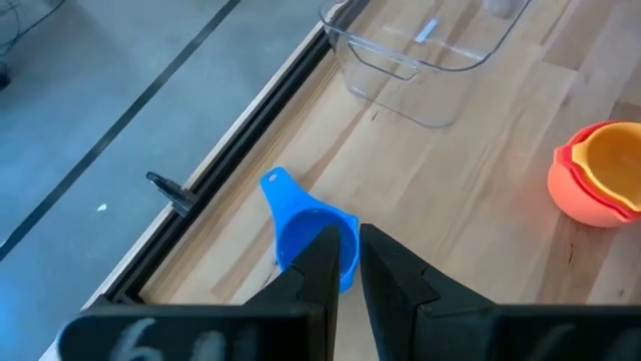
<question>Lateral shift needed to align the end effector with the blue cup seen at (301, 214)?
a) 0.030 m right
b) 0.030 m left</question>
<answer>b</answer>
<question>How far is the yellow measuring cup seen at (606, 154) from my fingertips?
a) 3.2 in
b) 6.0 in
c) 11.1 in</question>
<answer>c</answer>
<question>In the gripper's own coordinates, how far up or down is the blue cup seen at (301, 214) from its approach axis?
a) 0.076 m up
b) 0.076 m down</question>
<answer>b</answer>
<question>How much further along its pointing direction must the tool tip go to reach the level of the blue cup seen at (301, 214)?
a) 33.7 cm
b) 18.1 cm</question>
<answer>b</answer>
